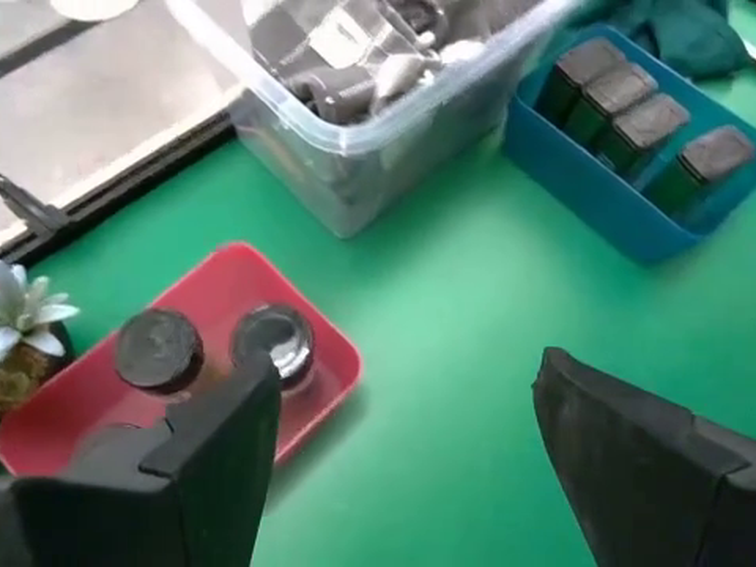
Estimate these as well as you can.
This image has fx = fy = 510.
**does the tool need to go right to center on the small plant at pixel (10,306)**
no

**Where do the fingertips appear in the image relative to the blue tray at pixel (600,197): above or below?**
below

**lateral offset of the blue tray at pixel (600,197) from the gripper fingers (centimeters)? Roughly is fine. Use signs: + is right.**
+18

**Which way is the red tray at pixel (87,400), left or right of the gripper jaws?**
left

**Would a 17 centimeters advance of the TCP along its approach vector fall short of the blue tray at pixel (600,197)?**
yes

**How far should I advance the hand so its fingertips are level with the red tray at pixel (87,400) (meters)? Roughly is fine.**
0.19

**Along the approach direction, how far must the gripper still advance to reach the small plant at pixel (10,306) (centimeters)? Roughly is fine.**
17

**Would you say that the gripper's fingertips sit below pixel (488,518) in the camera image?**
no

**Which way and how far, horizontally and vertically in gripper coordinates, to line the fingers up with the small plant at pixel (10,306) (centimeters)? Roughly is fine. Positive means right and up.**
-21, -5

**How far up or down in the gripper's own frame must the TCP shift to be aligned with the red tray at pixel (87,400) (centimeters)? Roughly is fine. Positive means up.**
-13

